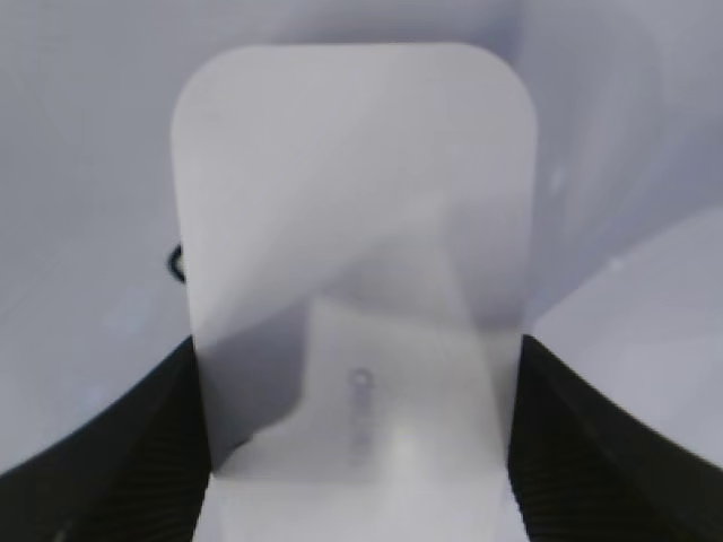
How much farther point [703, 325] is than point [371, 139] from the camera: 7 cm.
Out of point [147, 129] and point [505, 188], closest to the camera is point [505, 188].
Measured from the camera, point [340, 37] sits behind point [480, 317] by 2 cm.
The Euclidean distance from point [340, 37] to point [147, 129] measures 5 cm.
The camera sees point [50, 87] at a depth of 12 cm.
